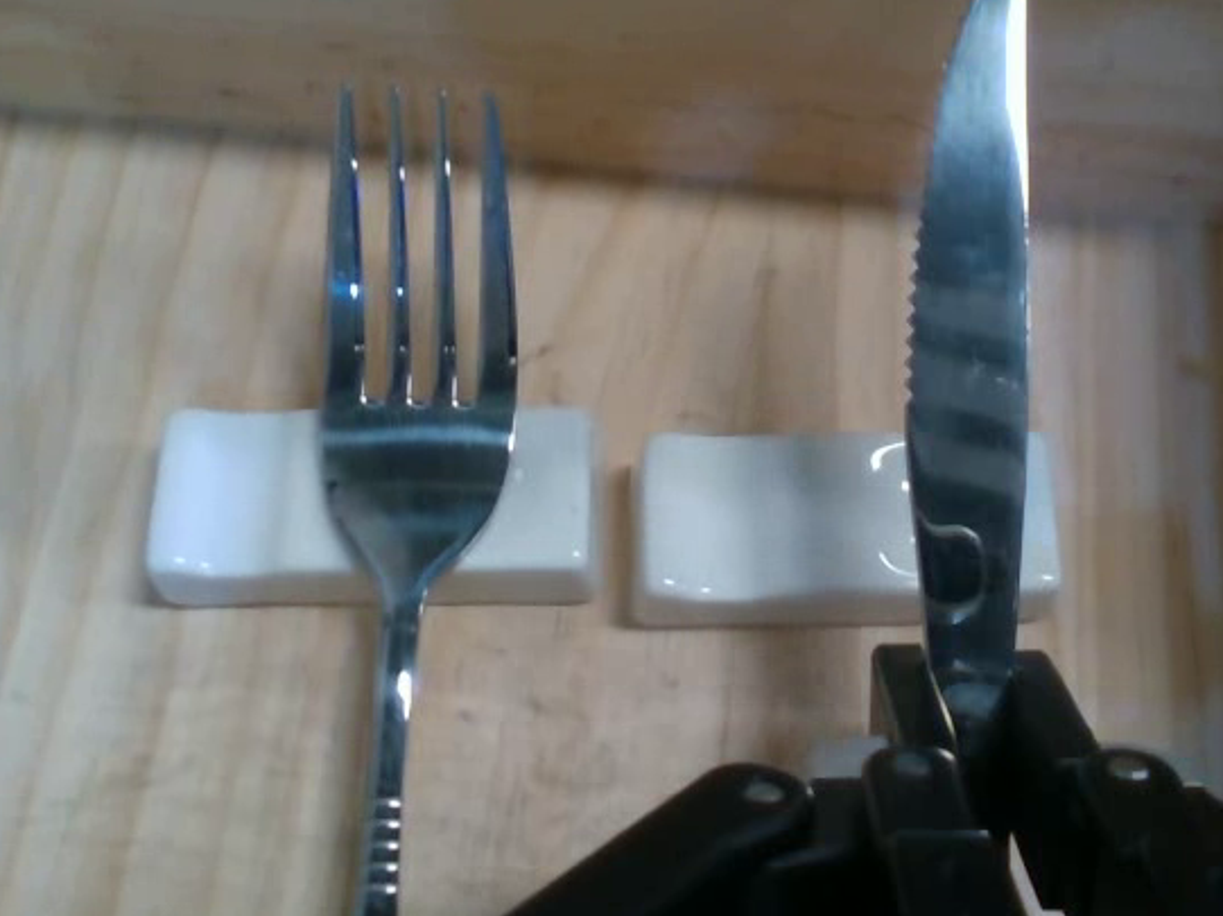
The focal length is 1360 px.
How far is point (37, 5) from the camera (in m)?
0.253
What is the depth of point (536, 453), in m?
0.245
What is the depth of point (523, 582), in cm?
24.2
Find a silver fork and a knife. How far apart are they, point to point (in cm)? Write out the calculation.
Silver fork: at (412, 469), depth ≈ 23.6 cm
Knife: at (970, 283), depth ≈ 16.2 cm
Offset across the image ≈ 8.5 cm
Depth offset = 23.6 - 16.2 = 7.4 cm
Straight-line distance = √(offset across the image² + depth offset²) = √(8.5² + 7.4²) = 11.3 cm
